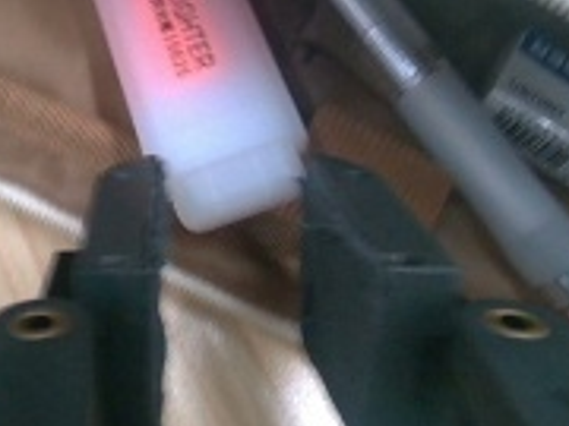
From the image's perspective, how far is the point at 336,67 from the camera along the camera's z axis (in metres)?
0.131

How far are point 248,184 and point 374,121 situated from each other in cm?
3.9

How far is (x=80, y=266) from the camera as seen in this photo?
7.0 centimetres

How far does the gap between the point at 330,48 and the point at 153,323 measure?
75 mm

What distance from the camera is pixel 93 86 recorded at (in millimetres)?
123

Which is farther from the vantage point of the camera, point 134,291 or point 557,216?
point 557,216

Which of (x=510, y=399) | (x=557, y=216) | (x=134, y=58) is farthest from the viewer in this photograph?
(x=557, y=216)

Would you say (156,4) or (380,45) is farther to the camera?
(380,45)

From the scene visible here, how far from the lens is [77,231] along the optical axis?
4.70 inches

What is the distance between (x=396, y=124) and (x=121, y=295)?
0.073 m

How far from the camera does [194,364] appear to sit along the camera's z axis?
12.1cm

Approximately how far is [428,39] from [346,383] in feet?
0.235

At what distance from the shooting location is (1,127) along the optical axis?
0.389 ft

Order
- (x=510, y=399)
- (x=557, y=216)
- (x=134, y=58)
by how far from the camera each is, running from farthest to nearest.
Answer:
(x=557, y=216), (x=134, y=58), (x=510, y=399)

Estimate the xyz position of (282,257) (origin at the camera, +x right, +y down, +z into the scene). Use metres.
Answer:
(-0.001, 0.008, 0.126)

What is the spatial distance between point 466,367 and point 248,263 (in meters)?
0.060

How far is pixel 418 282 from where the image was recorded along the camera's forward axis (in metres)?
0.074

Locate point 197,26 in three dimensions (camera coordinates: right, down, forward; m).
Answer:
(-0.013, -0.027, 0.097)

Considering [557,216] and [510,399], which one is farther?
[557,216]

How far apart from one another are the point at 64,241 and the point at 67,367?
6.5cm

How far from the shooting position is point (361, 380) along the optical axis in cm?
7.9

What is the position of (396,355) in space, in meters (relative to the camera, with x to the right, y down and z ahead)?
(0.011, 0.015, 0.077)

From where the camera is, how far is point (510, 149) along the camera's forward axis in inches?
4.89
